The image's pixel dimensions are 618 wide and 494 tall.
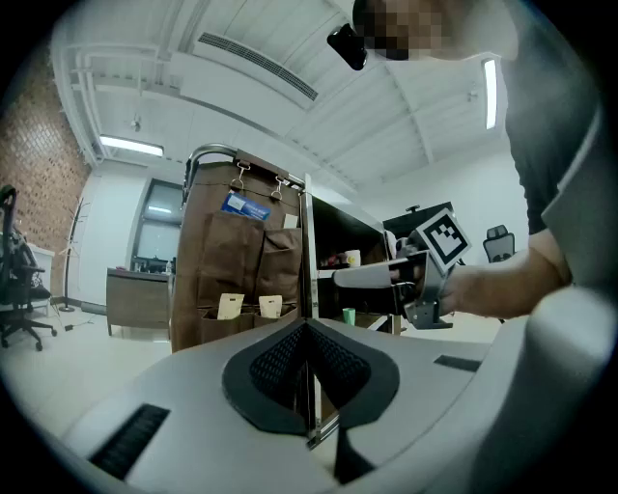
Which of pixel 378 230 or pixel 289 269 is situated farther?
pixel 378 230

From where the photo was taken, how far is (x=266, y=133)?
5.983 feet

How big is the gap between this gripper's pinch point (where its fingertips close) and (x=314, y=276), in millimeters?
272

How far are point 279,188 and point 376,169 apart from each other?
3486mm

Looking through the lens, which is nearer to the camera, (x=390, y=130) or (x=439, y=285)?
(x=439, y=285)

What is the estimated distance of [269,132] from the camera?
1824 mm

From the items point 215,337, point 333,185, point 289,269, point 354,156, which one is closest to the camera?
point 215,337

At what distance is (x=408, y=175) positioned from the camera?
9.554 feet

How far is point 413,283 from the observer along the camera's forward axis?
0.528 ft

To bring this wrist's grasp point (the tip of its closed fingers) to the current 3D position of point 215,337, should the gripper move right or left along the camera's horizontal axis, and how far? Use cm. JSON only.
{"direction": "left", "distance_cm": 17.1}

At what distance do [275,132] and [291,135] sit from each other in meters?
0.369

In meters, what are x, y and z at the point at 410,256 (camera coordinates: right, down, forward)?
(0.126, 0.013, 0.157)

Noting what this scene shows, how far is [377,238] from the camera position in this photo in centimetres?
94.9

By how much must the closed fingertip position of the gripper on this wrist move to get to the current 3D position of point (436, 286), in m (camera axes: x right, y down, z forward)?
(0.145, -0.005, 0.027)

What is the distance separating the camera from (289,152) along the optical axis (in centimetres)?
232.0

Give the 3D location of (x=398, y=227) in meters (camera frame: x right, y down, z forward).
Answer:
(1.666, -0.345, 2.442)

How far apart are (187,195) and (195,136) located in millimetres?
2346

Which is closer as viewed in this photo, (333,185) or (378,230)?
(378,230)

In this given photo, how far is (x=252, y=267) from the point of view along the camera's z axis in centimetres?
28.2

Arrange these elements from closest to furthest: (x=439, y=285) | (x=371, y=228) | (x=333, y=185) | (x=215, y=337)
(x=439, y=285), (x=215, y=337), (x=371, y=228), (x=333, y=185)

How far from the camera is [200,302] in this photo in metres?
0.221

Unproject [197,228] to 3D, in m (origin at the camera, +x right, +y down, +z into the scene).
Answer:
(-0.216, -0.034, 0.243)

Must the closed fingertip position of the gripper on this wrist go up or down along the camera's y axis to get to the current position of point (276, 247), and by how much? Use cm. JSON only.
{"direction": "up", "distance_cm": 5.0}

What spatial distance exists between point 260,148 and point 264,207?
97.71 inches

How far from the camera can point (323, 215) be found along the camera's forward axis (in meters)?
0.578

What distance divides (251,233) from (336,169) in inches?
132.58

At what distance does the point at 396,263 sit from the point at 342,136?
2.844 meters
